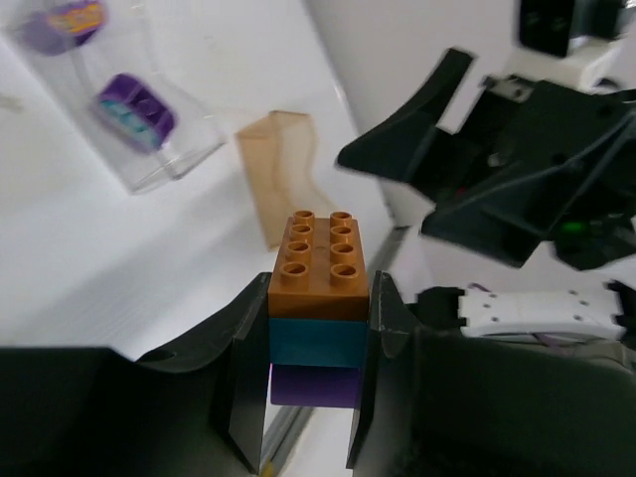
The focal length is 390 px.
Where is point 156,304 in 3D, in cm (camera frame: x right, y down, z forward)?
(-14.5, 5.6, 34.9)

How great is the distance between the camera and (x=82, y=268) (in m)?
0.305

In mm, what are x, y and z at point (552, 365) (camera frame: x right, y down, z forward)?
(22, 12, 37)

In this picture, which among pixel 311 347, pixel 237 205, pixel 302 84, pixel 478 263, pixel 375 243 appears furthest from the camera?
pixel 478 263

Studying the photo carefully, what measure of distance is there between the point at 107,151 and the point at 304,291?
0.299 metres

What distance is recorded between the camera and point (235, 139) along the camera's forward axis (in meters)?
0.477

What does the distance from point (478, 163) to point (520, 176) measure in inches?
2.92

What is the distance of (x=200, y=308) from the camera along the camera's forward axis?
38.7cm

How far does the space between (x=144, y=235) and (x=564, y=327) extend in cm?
52.1

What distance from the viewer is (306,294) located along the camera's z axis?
0.399 feet

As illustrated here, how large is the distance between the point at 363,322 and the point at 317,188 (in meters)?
0.492

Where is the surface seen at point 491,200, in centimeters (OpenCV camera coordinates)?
(9.2, -2.2, 20.6)

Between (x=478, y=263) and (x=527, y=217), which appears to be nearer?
(x=527, y=217)

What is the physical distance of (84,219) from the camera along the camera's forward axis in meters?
0.314

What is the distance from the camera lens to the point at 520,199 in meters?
0.218

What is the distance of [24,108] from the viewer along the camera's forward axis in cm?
29.4

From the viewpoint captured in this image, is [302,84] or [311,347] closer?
[311,347]

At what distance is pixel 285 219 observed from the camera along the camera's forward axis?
1.719 feet

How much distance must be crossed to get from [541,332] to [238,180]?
454 mm

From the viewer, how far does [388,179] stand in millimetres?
290

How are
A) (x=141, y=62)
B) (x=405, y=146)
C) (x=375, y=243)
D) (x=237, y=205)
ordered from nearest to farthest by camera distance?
(x=405, y=146) < (x=141, y=62) < (x=237, y=205) < (x=375, y=243)

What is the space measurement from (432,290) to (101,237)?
0.470 metres
